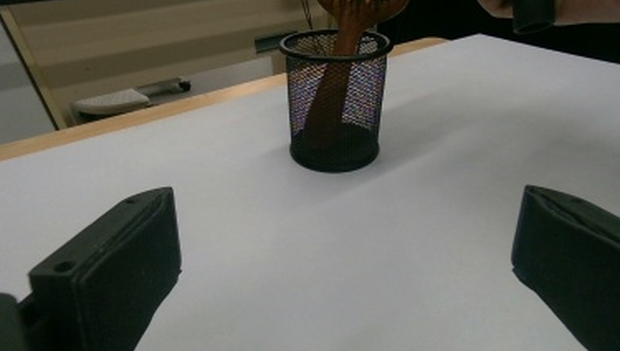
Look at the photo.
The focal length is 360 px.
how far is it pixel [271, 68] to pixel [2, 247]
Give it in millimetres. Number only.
1802

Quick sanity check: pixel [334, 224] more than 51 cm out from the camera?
no

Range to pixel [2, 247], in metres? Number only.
0.246

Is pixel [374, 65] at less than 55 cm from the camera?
yes

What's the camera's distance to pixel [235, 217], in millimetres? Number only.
264

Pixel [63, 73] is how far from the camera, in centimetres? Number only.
117.0

